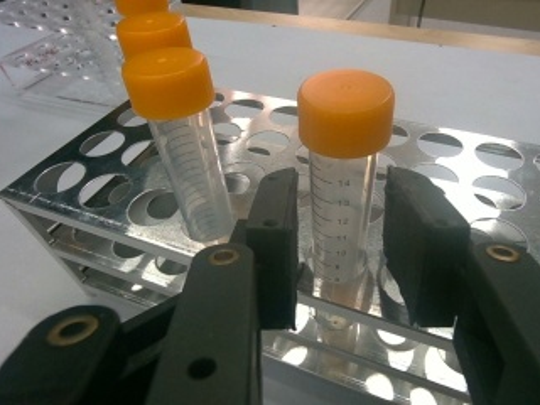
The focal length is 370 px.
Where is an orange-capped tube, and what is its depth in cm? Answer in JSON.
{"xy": [151, 31], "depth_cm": 10.6}
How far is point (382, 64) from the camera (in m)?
0.372
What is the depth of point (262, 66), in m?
0.374
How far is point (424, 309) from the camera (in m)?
0.082
